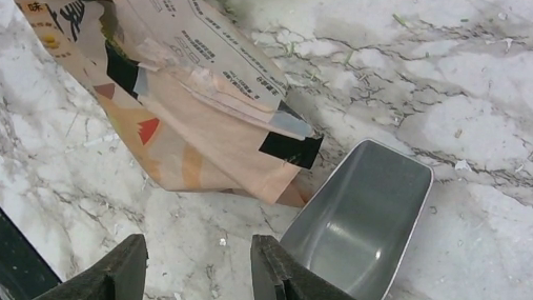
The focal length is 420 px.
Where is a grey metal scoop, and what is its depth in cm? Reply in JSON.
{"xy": [349, 236], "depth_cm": 31.9}
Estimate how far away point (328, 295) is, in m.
0.089
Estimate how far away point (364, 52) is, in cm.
32.8
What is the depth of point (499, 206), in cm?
28.0
